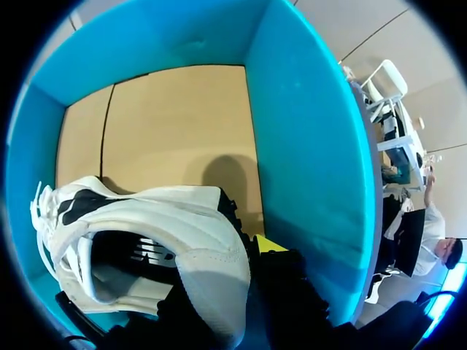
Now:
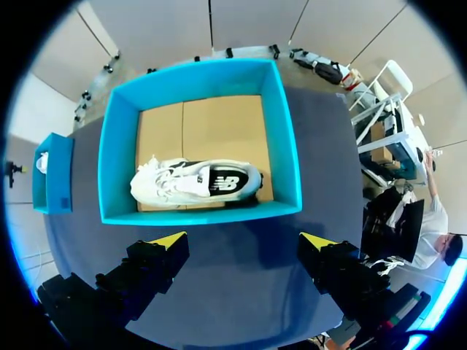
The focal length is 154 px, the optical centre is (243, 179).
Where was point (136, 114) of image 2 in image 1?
[60, 113]
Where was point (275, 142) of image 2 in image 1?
[282, 153]
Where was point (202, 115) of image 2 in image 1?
[138, 101]
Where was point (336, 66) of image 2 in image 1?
hidden
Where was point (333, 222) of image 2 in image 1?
hidden
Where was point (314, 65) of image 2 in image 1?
hidden
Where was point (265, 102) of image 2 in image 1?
[255, 72]
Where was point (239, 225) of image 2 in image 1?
hidden
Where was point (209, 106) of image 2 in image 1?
[152, 83]
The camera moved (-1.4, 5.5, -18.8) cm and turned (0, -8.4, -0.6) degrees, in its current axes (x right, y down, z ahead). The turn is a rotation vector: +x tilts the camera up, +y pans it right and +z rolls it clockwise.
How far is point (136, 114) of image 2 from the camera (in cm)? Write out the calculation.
Match in image 1: (60, 113)
Lens distortion: too large to triangulate
Depth ≈ 33.1 cm
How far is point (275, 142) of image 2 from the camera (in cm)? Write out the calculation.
Match in image 1: (282, 153)
Lens distortion: small
Corrected for the turn = (282, 153) rotated by (0, 8.4, 0.6) degrees = (307, 152)
Parallax in x = 307 - 275 = 32 px
Pixels from centre = 307 - 243 = 64 px
Depth = (focal length * move right - pixels from centre * move ahead) / parallax = (154 * (-1.4) - 64 * (-18.8)) / 32 = (-215.6 - (-1203.2)) / 32 = 987.6 / 32 = 30.9 cm
